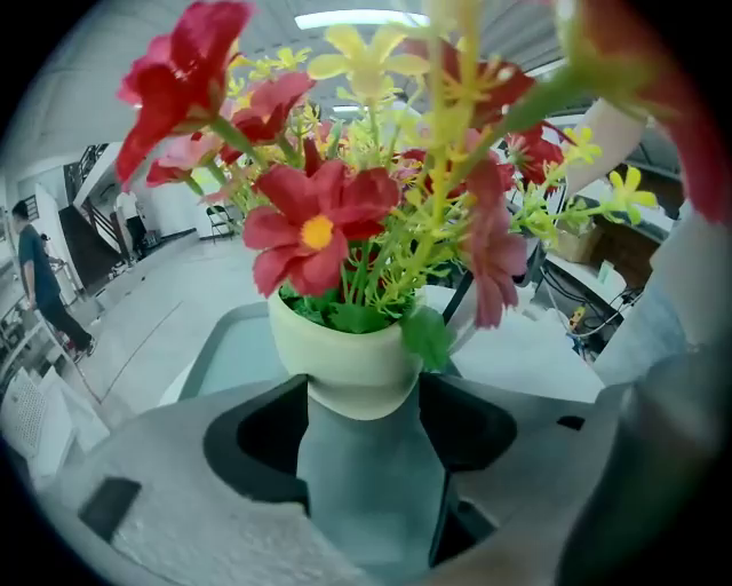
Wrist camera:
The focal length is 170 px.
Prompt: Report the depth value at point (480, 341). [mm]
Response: Approx. 165 mm.

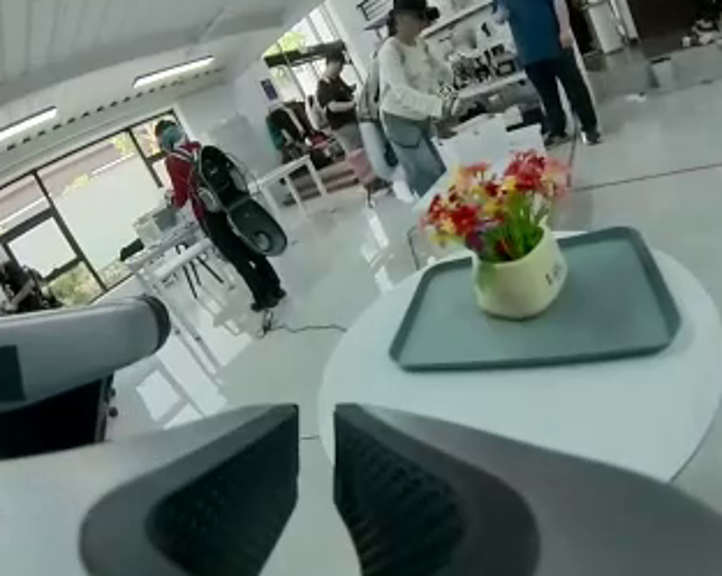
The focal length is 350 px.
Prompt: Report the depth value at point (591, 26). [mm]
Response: Approx. 3470 mm.

